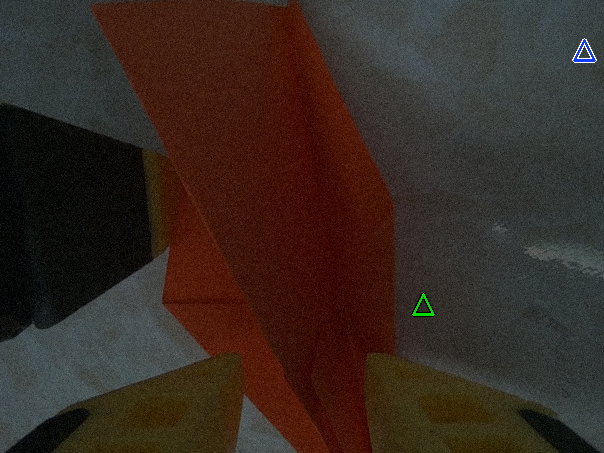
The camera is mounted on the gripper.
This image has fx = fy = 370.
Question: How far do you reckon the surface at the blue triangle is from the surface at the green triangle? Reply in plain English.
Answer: Going straight from the surface at the blue triangle to the surface at the green triangle covers 9.0 centimetres.

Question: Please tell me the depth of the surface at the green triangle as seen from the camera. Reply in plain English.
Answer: Measured from the camera, the surface at the green triangle is 12.6 centimetres away.

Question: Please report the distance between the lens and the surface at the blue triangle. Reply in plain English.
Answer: The surface at the blue triangle has a depth from the camera of 10.8 centimetres.

